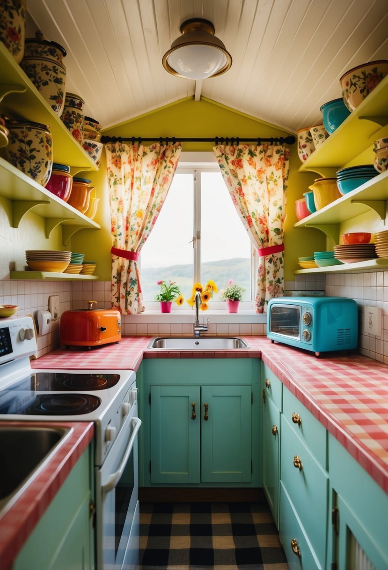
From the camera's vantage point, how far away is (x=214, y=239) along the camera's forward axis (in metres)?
2.84

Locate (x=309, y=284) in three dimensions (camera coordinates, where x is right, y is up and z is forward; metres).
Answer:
(0.87, 0.01, 2.72)

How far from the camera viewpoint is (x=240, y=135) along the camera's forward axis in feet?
8.89

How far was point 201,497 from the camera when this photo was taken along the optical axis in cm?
217

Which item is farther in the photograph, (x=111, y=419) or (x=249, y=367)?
(x=249, y=367)

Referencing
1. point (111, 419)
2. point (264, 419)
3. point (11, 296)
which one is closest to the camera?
point (111, 419)

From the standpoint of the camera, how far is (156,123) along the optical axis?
2.70 m

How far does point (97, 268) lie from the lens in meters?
2.71

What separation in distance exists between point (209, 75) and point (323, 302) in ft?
4.35

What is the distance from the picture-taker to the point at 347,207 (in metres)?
1.90

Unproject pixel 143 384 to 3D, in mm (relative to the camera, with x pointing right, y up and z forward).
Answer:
(-293, -580, 2125)

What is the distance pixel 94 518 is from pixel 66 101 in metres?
1.85

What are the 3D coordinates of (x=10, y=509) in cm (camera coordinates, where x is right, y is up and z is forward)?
(-32, -39, 63)

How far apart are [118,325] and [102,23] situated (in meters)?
1.63

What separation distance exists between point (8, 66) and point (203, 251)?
188 cm

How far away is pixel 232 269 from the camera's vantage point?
2.85 meters

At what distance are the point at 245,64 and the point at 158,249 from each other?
137cm

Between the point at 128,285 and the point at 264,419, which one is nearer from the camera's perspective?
the point at 264,419

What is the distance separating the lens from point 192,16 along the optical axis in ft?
5.74

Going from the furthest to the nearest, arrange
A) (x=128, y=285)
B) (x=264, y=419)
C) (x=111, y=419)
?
1. (x=128, y=285)
2. (x=264, y=419)
3. (x=111, y=419)

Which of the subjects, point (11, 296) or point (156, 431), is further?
point (156, 431)

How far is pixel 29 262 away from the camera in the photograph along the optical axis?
1.73 metres

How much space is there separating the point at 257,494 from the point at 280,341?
3.04 ft
